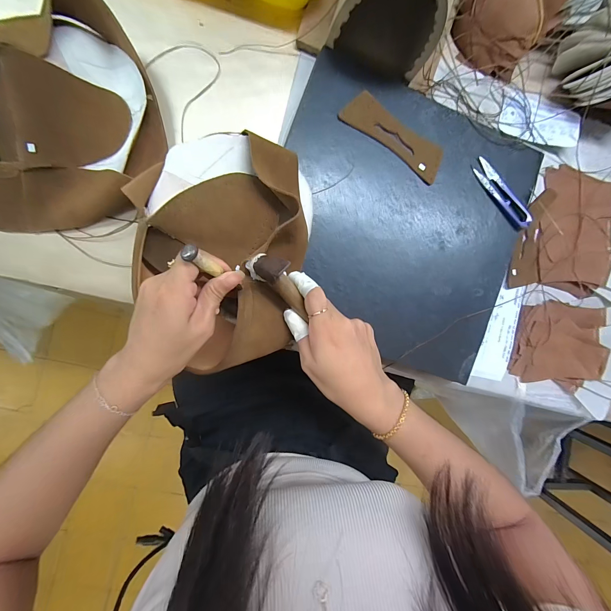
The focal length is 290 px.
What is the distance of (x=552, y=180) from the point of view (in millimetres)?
382

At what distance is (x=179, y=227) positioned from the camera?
0.271 meters

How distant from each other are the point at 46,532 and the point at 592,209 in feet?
2.282

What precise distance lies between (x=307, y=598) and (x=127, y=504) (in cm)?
129.0

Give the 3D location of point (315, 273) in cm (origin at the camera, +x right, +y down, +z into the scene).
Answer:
(1.1, -3.6, 33.1)

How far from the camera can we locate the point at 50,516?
0.245m

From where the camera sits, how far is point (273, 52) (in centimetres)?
33.6

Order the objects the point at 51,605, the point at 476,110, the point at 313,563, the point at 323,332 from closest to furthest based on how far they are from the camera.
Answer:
1. the point at 313,563
2. the point at 323,332
3. the point at 476,110
4. the point at 51,605

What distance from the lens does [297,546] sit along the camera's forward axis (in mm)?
193

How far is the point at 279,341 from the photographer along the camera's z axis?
0.302 meters

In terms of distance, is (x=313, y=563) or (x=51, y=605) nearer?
(x=313, y=563)

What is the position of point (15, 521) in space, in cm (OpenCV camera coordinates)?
(-22.6, 16.8, 22.4)

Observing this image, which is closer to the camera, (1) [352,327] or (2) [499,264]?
(1) [352,327]

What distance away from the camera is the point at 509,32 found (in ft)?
1.099

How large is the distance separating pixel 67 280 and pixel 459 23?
0.550m

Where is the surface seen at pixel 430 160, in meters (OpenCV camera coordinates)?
(0.147, -0.170, 0.339)

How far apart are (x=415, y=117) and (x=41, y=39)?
0.398m

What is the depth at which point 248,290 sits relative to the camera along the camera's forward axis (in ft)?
0.923

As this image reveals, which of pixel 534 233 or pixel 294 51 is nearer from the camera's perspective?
pixel 294 51

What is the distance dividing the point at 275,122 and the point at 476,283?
1.019ft

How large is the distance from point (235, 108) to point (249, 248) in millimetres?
173

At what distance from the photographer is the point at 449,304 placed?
354 mm

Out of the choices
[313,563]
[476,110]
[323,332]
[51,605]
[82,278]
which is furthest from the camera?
[51,605]
